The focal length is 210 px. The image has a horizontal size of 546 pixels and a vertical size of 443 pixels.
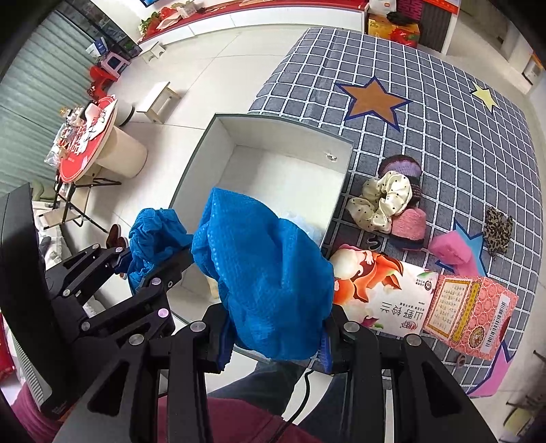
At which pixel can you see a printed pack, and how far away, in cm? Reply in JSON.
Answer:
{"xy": [378, 289], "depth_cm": 22.1}

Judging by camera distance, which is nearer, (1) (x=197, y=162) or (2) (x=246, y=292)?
(2) (x=246, y=292)

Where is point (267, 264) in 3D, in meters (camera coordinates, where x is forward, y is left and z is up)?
(0.081, 0.003, -0.012)

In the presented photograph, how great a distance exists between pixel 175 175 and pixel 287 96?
0.948 m

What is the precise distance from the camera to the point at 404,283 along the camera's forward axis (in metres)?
0.215

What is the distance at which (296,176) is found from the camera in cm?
32.8

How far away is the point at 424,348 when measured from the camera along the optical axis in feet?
0.187

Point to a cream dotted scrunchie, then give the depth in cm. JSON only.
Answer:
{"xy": [385, 201], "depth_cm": 24.9}

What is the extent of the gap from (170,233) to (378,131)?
35.9cm

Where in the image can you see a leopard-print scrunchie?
(498, 230)

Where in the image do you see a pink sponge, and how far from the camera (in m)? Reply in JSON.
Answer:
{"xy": [454, 247], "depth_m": 0.200}

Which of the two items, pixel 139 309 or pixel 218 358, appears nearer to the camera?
pixel 218 358

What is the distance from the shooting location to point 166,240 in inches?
5.96

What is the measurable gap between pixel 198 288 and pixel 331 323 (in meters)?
0.301

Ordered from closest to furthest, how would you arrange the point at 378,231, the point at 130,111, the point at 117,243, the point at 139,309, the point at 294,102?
the point at 139,309, the point at 378,231, the point at 294,102, the point at 117,243, the point at 130,111

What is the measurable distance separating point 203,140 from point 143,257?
0.201 m

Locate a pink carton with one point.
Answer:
[470, 316]

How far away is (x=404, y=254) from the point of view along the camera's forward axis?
277mm

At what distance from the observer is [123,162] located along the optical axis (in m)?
1.040

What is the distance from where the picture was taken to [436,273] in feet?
0.688

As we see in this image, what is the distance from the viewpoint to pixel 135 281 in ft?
0.439

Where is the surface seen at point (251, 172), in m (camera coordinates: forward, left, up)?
(0.344, 0.041, 0.102)
